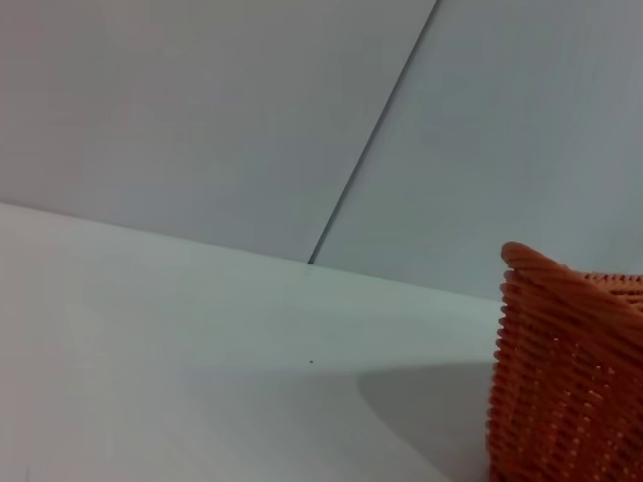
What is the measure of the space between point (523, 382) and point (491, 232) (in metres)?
0.341

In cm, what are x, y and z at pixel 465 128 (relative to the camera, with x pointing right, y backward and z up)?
(11.5, -61.1, 9.0)

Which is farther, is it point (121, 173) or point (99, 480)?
point (121, 173)

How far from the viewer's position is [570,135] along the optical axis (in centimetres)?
68.0

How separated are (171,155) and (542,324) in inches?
10.20

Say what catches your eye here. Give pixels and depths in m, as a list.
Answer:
- orange basket [603, 407]: 0.336 m

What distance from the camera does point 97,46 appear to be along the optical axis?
17.01 inches

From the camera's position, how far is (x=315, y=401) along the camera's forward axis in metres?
0.404

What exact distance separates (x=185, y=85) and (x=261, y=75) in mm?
52

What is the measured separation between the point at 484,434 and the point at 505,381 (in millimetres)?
95

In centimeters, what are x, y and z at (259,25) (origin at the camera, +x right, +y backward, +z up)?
(-3.8, -47.6, 13.5)

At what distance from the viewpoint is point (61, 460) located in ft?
0.908

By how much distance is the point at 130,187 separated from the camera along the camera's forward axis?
488mm

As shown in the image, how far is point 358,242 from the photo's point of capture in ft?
2.029

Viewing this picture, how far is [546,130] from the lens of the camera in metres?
0.660

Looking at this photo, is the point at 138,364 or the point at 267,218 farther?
the point at 267,218

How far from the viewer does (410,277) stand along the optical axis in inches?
26.49
